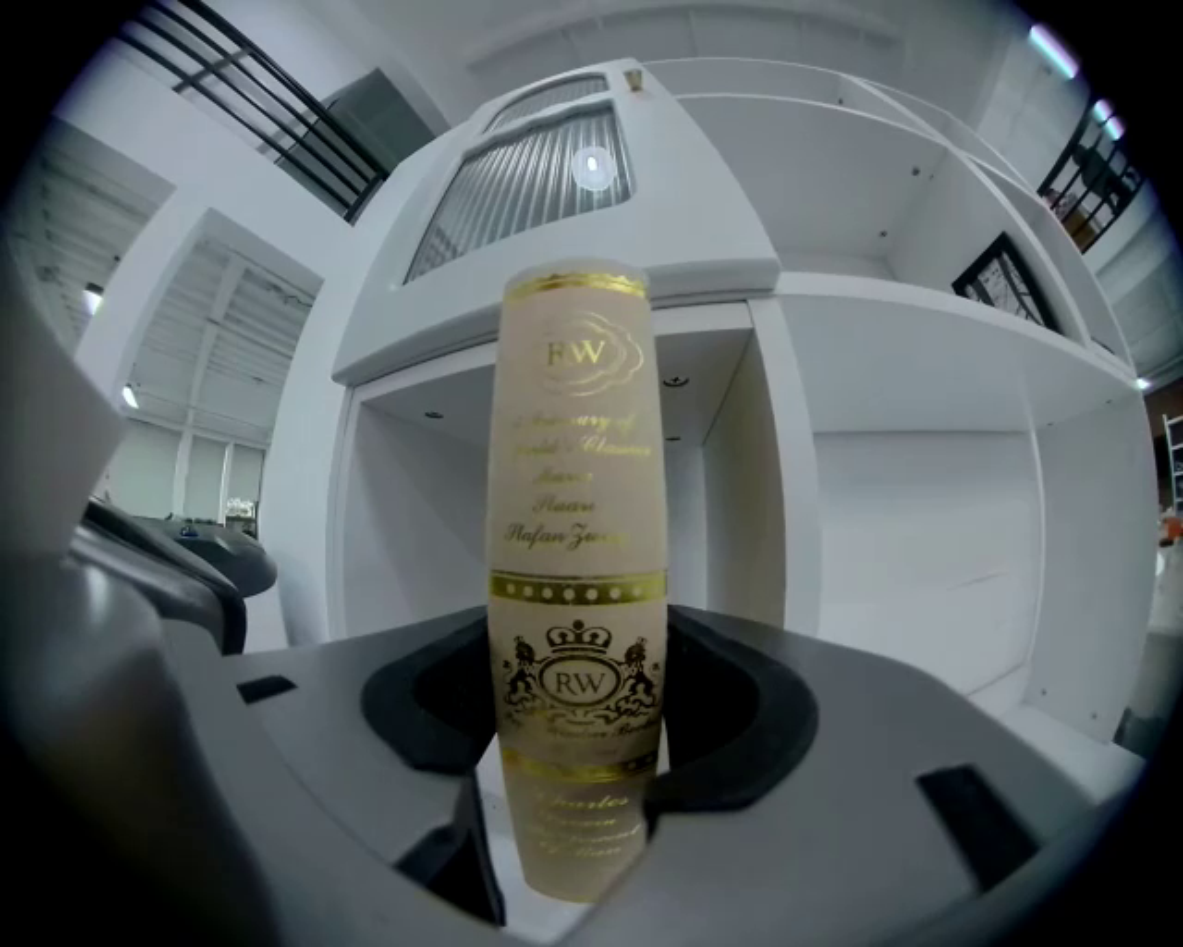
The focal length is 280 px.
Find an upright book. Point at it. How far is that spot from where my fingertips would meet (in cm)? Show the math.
Where the fingertips would meet: pixel (574, 601), depth ≈ 10.7 cm
Upright book: pixel (577, 483), depth ≈ 6.3 cm
Forward = object depth - fingertip depth = 6.3 - 10.7 = -4.4 cm
Right of the fingertips ≈ 0.4 cm
Down from the fingertips ≈ -5.0 cm
Distance = sqrt(forward^2 + right^2 + down^2) = sqrt((-4.4)^2 + 0.4^2 + (-5.0)^2) = 6.7 cm
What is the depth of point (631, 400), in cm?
7.0
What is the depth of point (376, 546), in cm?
17.9
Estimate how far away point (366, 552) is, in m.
0.170
